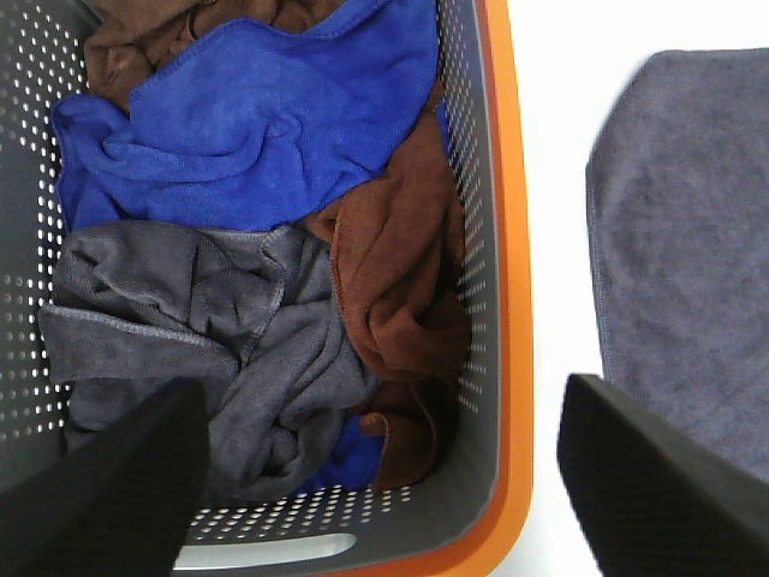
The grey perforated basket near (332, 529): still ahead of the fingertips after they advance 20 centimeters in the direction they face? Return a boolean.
False

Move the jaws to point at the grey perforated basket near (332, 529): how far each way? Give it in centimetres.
left by 2.3, down by 15.4

